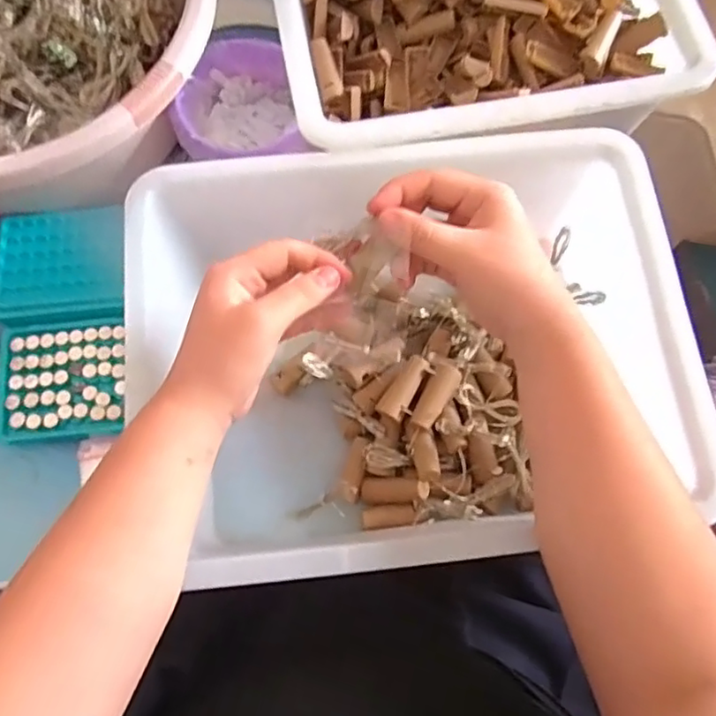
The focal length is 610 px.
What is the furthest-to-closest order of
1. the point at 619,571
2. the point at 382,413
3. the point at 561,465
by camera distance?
1. the point at 382,413
2. the point at 561,465
3. the point at 619,571

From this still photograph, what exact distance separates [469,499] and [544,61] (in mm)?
349

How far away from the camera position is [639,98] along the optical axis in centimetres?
45.5

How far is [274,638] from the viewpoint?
0.413m

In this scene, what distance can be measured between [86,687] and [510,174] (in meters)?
0.448

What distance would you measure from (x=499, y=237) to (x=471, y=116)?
0.466ft

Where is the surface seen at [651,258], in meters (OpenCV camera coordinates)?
(0.204, -0.069, 0.422)

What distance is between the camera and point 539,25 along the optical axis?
0.498 metres

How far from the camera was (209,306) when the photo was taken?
339 millimetres

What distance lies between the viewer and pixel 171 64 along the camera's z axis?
1.494 ft

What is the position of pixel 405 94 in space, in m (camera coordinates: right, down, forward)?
(0.040, -0.221, 0.520)

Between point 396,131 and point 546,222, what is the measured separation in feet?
0.515

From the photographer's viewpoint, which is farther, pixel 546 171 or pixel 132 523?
pixel 546 171

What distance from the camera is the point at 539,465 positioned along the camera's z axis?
34.9cm

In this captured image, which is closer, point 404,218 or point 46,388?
point 404,218

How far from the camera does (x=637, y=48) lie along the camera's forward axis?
50.1 centimetres

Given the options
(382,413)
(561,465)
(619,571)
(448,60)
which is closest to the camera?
(619,571)

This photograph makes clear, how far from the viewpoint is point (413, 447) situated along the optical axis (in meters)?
0.440

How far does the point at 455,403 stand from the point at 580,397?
0.138m

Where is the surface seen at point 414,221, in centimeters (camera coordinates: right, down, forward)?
(3.2, -7.6, 34.4)

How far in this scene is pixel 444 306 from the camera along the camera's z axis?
47.5 cm

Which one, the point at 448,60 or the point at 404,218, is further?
the point at 448,60

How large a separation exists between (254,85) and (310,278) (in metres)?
0.279
